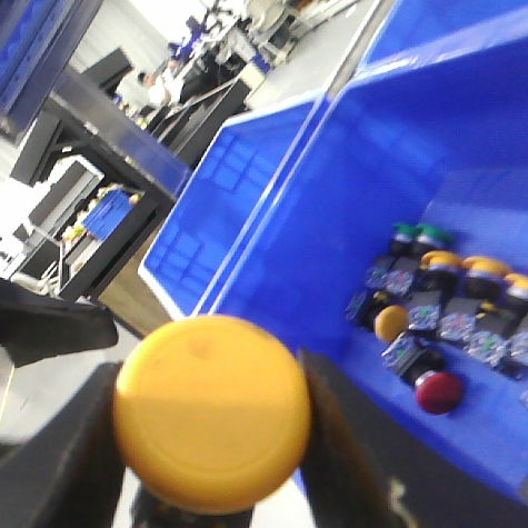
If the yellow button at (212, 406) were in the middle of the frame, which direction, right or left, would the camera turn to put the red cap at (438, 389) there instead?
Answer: right
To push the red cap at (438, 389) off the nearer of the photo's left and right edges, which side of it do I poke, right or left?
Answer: left
